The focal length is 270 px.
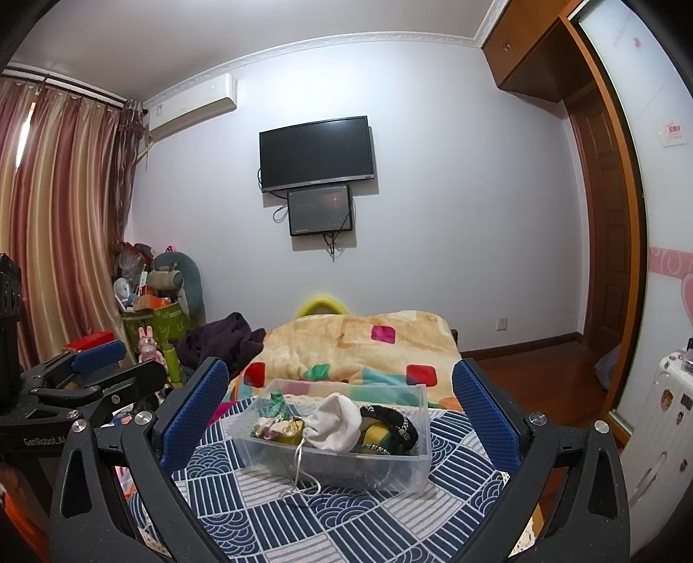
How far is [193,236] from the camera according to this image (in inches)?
69.83

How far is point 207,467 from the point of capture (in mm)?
294

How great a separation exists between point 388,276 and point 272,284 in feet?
2.539

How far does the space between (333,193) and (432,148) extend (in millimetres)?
726

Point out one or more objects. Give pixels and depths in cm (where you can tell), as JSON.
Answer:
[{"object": "clear plastic bin", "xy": [390, 470]}, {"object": "blue-and-white patterned cloth", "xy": [303, 520]}, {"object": "white drawstring pouch", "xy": [336, 420], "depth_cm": 28.7}, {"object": "white suitcase", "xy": [663, 425]}]

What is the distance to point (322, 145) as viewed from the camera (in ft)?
4.969

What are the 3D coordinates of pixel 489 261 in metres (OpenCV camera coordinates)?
(1.013, -0.179, 1.601)

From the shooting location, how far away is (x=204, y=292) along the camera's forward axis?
1.845 meters

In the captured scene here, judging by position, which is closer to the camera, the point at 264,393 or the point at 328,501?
the point at 328,501

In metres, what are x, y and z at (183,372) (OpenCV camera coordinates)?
(-0.675, 0.364, 0.982)

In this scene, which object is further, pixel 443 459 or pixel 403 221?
pixel 403 221

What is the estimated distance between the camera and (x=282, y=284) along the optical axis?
5.825 feet

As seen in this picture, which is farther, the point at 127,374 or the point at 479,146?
the point at 479,146

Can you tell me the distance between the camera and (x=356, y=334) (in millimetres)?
914

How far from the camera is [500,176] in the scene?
4.858 ft

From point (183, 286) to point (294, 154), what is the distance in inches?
46.30

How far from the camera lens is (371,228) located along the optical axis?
1647 millimetres

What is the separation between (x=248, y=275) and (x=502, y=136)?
207.7 cm
